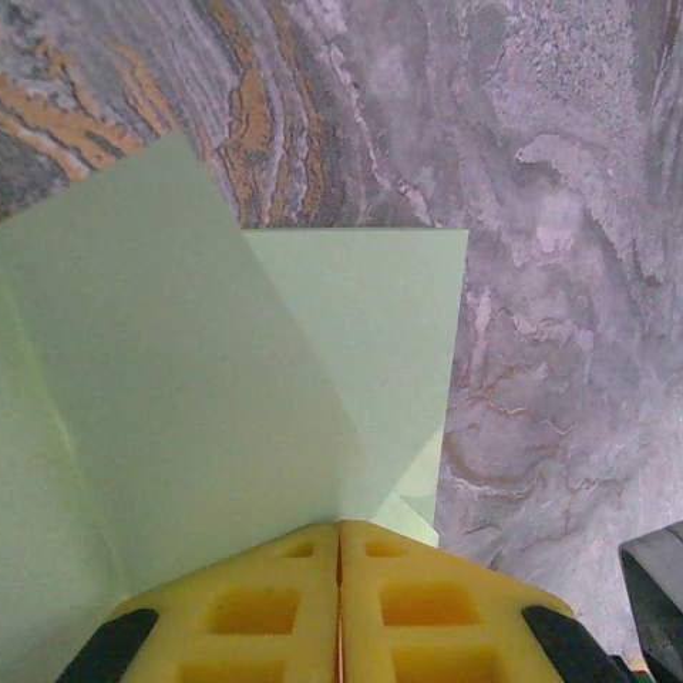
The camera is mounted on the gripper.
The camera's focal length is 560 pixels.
Prompt: If you want to line up with the pale green paper sheet @ (125, 387), is it a left or a right move?
Response: Left.

Prompt: I want to know how far the pale green paper sheet @ (125, 387) is from the camera.
Response: 64 mm.

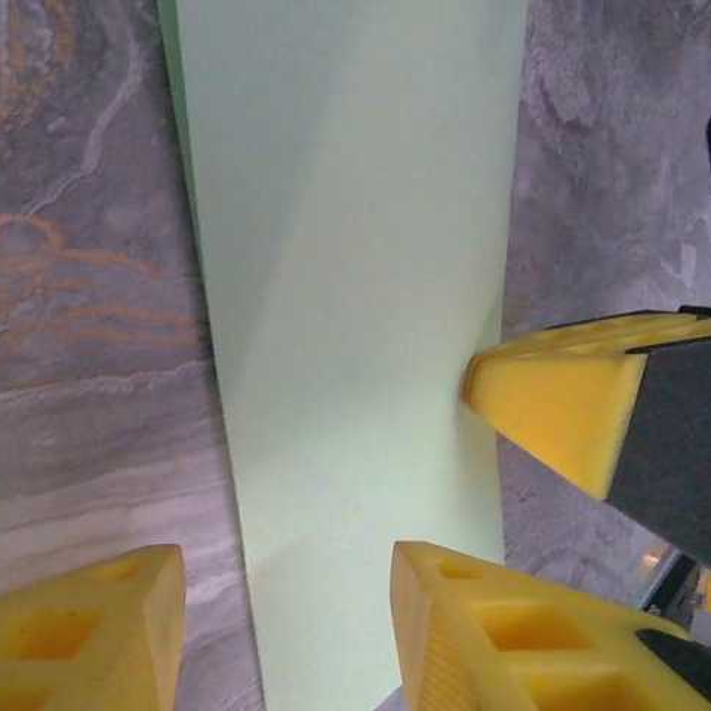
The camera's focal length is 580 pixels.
Prompt: If you want to line up with the green paper @ (350, 137), is it a left or a right move?
Response: Right.

Prompt: I want to know how far the green paper @ (350, 137) is from the camera.
Response: 116 mm.

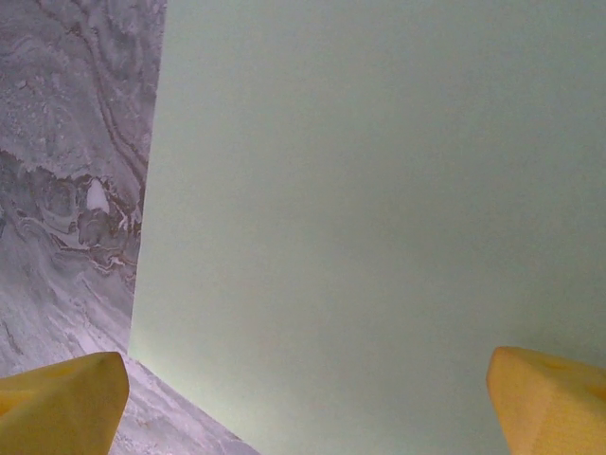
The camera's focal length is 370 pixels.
Prompt: If you want to line up with the plain pale green paper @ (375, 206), is it a left or a right move?
Response: Right.

Prompt: I want to know how far the plain pale green paper is from the camera.
Response: 121 mm.

